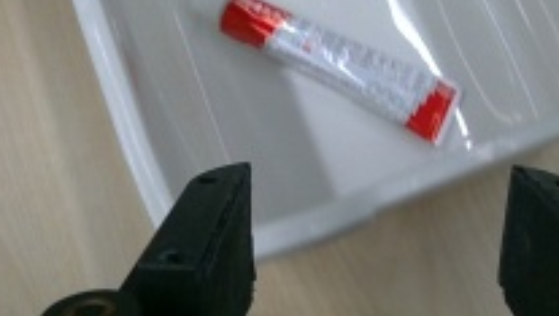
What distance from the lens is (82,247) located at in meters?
0.280

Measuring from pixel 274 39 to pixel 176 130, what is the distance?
6.5cm

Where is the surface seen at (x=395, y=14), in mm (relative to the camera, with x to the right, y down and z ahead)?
(60, -73, 296)

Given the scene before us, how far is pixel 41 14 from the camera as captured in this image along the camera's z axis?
1.013ft

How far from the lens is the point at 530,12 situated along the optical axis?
0.291 meters

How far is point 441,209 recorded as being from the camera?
0.273 metres

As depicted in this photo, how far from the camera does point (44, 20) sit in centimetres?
30.8

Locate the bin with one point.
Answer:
[98,44]

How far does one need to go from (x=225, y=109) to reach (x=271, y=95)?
23 millimetres

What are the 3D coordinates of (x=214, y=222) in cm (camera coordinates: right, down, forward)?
(-0.9, 0.9, 8.3)

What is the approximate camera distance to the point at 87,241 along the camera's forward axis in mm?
280

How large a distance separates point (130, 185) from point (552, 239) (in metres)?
0.231

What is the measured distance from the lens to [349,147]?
28.2 centimetres

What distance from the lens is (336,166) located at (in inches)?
11.06

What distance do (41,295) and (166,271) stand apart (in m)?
0.230

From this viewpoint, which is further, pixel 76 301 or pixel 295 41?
pixel 295 41

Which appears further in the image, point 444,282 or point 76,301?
point 444,282

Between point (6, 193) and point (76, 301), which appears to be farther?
point (6, 193)
